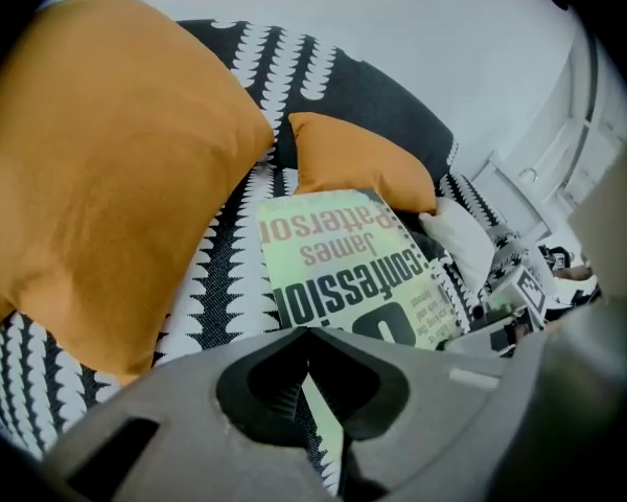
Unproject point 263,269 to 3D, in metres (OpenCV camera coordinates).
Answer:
(-0.052, 0.019, 0.161)

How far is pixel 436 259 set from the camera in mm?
271

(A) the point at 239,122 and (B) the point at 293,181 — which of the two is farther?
(B) the point at 293,181

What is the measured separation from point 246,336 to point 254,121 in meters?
0.274

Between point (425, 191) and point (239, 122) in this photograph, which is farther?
point (425, 191)

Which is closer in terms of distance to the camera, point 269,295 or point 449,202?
point 269,295

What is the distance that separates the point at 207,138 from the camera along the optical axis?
4.45 inches

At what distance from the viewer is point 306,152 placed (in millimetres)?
236

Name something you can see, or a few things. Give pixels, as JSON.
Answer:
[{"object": "cover", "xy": [350, 274]}, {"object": "big orange cushion", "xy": [99, 164]}]

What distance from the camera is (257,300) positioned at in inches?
5.53

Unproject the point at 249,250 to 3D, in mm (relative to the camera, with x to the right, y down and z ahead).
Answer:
(-72, -1, 170)

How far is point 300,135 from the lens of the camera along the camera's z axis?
247 millimetres

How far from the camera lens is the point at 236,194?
0.725 feet

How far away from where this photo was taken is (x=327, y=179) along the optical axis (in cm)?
22.2

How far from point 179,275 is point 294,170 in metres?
0.326

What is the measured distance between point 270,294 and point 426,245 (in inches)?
12.38

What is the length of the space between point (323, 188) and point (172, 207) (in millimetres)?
188

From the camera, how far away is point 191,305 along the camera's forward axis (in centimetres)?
11.7
